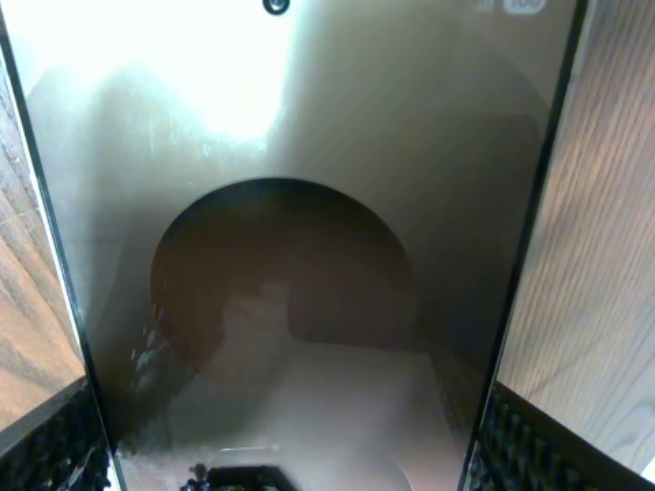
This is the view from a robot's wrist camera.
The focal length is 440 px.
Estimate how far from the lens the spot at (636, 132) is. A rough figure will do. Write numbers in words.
twenty-three centimetres
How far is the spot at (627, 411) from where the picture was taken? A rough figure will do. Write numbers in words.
forty-nine centimetres
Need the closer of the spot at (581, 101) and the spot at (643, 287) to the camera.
the spot at (581, 101)
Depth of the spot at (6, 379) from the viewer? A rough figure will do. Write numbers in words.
twenty-one centimetres
